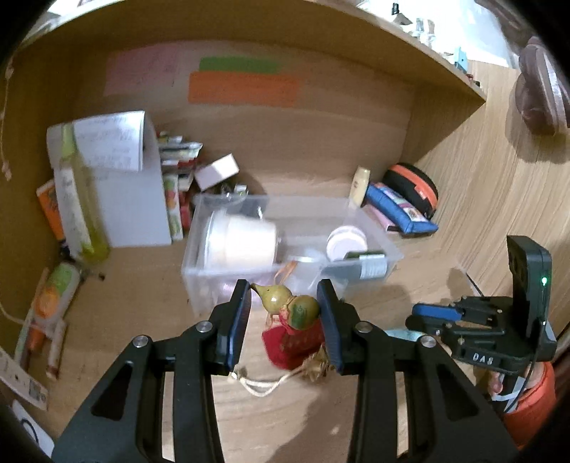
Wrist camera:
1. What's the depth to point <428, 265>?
around 14.0 inches
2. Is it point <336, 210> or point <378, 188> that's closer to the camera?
point <336, 210>
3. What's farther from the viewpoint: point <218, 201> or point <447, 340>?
point <218, 201>
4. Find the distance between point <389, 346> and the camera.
around 2.5 inches
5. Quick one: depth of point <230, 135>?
around 15.0 inches
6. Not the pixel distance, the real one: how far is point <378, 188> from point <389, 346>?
around 18.3 inches
